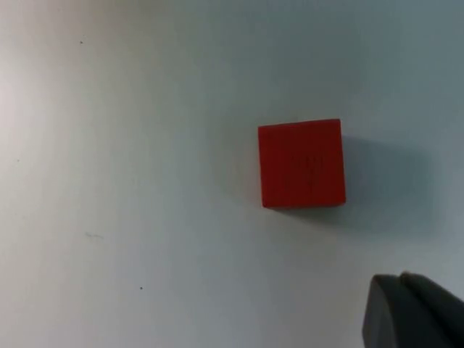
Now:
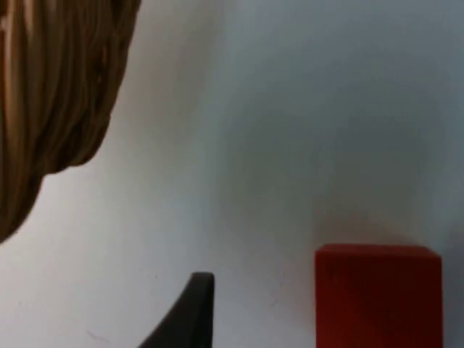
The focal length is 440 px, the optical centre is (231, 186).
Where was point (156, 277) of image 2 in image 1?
[146, 181]
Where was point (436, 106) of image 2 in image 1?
[344, 34]
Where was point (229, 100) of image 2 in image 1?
[195, 41]
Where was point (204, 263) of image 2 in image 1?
[184, 166]
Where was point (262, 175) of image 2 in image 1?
[224, 95]
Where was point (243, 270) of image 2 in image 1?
[213, 167]
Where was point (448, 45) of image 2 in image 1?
out of view
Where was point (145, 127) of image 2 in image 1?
[129, 67]
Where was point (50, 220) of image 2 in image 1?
[54, 147]
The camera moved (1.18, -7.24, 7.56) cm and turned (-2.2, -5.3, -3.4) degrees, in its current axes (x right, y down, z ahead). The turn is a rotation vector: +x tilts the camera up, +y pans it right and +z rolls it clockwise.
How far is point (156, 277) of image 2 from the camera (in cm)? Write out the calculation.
Same point in image 1: (146, 181)
Lens distortion: small
Without the rotation = (146, 181) rotated by (2.2, 5.3, 3.4) degrees = (188, 160)
Disparity in y = 160 − 277 = -117 px
Pixels from centre = 160 − 186 = -26 px
Depth = (focal length × move down − pixels from centre × move ahead) / disparity = (440 × (-7.24) − (-26) × 7.56) / (-117) = (-3185.6 − (-196.56)) / (-117) = -2989.04 / (-117) = 25.5 cm
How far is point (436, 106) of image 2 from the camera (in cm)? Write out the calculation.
Same point in image 1: (344, 34)
Lens distortion: small
Without the rotation = (344, 34) rotated by (2.2, 5.3, 3.4) degrees = (400, 18)
Disparity in y = 18 − 106 = -88 px
Pixels from centre = 18 − 186 = -168 px
Depth = (focal length × move down − pixels from centre × move ahead) / disparity = (440 × (-7.24) − (-168) × 7.56) / (-88) = (-3185.6 − (-1270.08)) / (-88) = -1915.52 / (-88) = 21.8 cm
